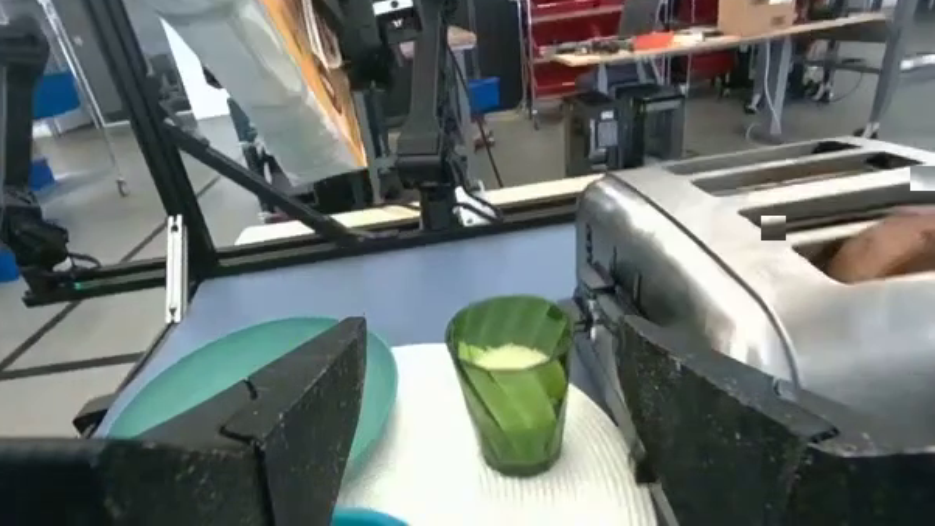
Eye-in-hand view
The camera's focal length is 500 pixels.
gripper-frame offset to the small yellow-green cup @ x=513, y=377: Right: 3.5 cm; down: 12.9 cm; forward: 16.9 cm.
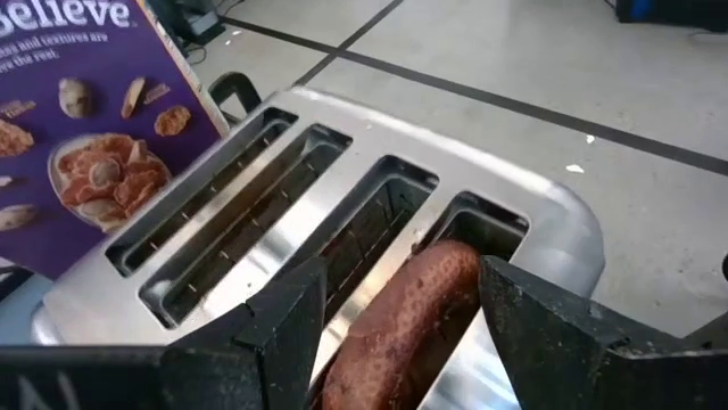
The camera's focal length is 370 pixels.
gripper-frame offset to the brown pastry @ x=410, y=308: Right: 0.6 cm; down: 2.8 cm; forward: 2.0 cm.
